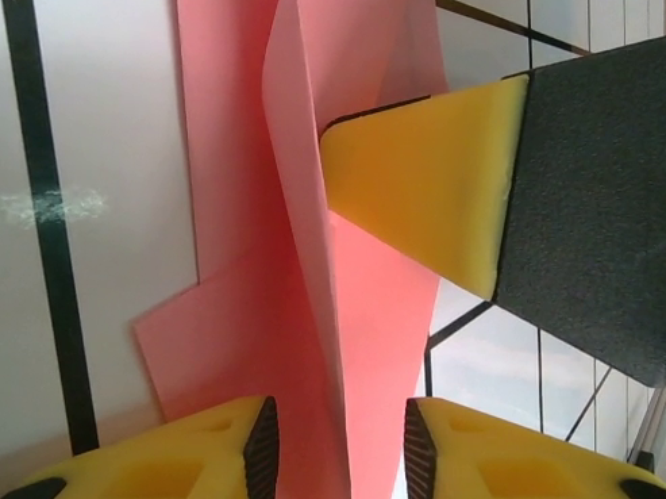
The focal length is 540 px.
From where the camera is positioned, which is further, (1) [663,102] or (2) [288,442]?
(2) [288,442]

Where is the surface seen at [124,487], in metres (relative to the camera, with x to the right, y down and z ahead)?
(-0.027, 0.031, 0.070)

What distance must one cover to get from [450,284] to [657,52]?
0.335ft

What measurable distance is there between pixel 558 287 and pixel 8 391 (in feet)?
0.262

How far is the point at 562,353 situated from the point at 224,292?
0.731ft

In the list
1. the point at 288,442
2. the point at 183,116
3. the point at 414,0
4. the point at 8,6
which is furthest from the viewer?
the point at 414,0

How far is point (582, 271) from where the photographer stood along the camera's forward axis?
83 mm

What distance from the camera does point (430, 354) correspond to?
0.528ft

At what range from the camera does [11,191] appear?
69 millimetres

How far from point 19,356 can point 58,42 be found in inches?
1.69

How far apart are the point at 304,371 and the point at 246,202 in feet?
0.126

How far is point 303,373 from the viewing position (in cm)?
11.4

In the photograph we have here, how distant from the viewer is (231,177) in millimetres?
97

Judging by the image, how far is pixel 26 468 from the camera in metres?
0.073

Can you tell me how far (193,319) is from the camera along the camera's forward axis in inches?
3.65

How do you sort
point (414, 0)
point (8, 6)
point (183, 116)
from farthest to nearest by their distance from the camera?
point (414, 0) → point (183, 116) → point (8, 6)

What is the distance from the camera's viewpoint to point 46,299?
0.073 m

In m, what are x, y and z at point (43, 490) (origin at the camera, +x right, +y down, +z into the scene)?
(-0.034, 0.028, 0.064)

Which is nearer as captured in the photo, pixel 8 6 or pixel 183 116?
pixel 8 6

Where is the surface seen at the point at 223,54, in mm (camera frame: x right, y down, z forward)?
(-20, -35, 94)

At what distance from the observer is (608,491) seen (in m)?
0.063

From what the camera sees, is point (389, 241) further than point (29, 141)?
Yes

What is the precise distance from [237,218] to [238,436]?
0.129 feet
